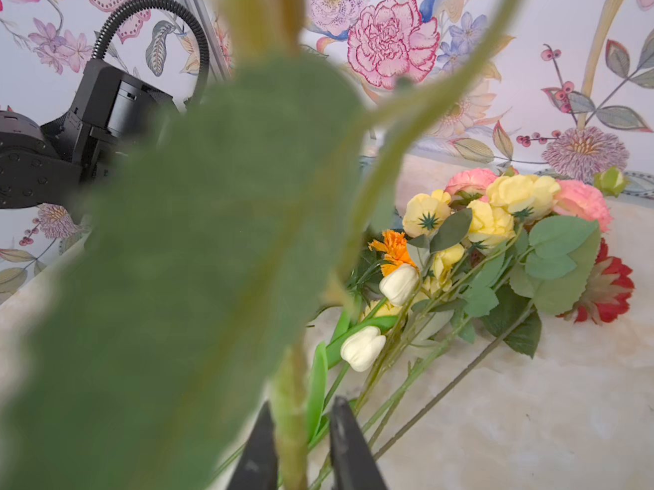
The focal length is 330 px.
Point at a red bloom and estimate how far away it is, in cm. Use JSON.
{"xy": [601, 305], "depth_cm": 33.3}
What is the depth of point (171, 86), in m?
0.745
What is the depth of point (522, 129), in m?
0.483
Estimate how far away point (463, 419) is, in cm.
32.1
